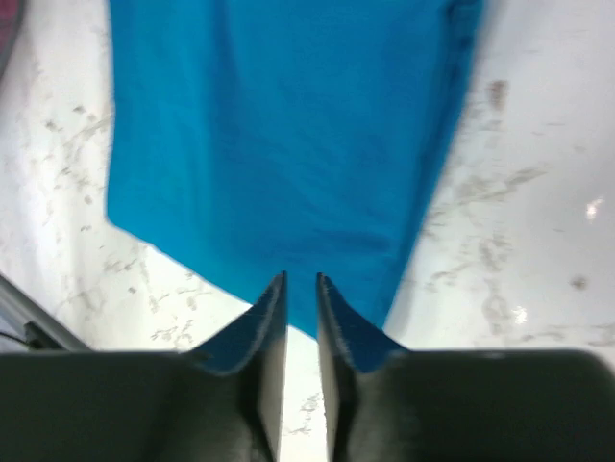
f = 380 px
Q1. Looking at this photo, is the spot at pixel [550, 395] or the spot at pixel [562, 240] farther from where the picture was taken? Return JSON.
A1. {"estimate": "spot at pixel [562, 240]"}

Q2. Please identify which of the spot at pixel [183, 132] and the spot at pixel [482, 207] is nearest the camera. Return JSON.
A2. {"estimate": "spot at pixel [482, 207]"}

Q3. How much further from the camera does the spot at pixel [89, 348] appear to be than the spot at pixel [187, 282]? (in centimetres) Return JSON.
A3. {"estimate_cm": 15.7}

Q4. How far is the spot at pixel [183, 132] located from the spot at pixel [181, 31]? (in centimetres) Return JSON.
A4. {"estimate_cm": 6.3}

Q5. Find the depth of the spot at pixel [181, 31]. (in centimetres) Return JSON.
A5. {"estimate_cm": 23.9}

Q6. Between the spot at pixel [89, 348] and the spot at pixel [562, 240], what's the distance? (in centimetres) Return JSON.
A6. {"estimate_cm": 53.7}

